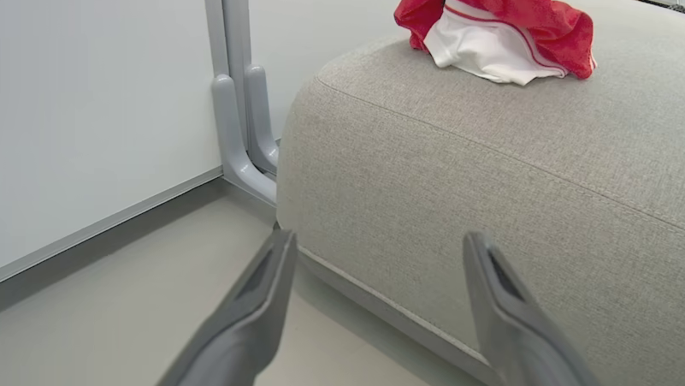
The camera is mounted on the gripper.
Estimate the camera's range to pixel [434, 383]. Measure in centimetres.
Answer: Depth: 51.0 centimetres.
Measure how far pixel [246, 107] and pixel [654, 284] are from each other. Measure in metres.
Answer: Somewhere around 0.660 metres.
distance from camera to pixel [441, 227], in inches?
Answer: Its depth is about 15.3 inches.
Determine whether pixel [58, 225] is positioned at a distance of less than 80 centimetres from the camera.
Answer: yep
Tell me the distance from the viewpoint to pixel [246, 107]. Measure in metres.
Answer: Pixel [246, 107] sits about 0.764 metres away.
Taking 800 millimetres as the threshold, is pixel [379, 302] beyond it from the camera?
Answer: nope
